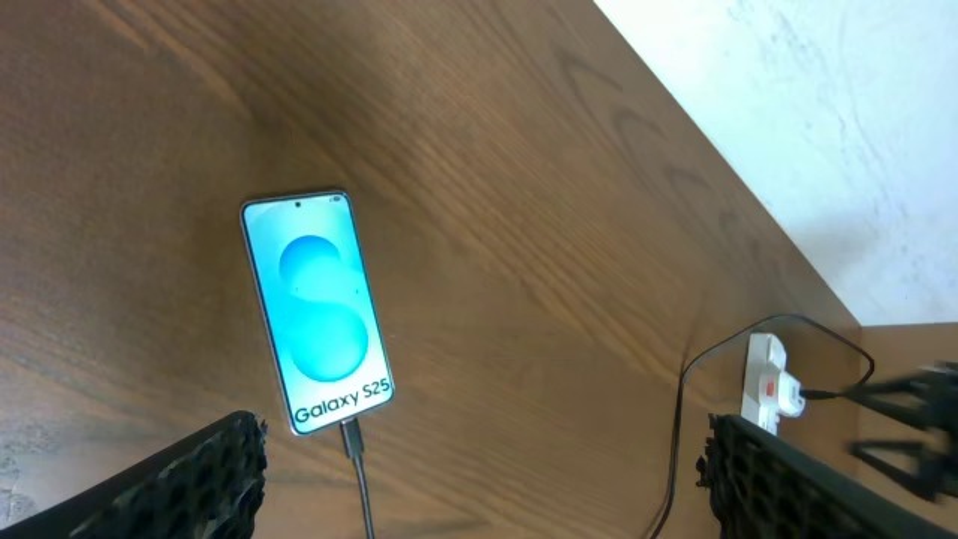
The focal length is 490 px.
Find the white plug block @ <773, 399> in the image. Is the phone to the right or left of it?
(a) right (b) left
b
To reach the white plug block @ <773, 399>, which is stationary, would the phone move closer to the camera or farther from the camera?
(a) farther (b) closer
a
Is the phone too wide relative to a 10 cm gripper opening?
(a) Yes (b) No
b
